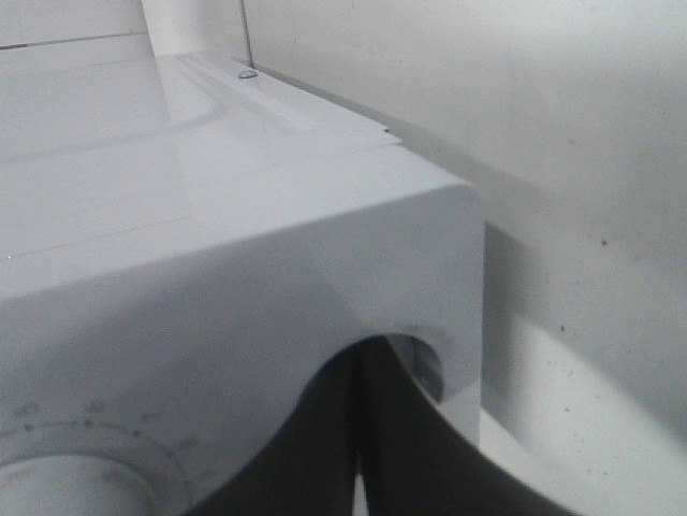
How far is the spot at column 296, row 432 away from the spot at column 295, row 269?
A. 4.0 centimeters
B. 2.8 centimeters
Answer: B
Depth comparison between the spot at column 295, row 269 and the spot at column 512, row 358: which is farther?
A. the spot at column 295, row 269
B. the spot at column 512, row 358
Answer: B
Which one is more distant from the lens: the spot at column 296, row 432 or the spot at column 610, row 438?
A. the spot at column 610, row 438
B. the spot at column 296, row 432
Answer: A
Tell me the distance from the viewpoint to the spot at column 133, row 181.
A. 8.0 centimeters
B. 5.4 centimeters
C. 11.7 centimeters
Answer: C
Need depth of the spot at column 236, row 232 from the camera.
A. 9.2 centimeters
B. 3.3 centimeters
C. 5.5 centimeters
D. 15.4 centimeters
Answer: A
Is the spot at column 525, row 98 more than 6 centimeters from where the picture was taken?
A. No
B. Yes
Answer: B
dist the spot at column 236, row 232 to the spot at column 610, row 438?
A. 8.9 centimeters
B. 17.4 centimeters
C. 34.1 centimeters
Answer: A
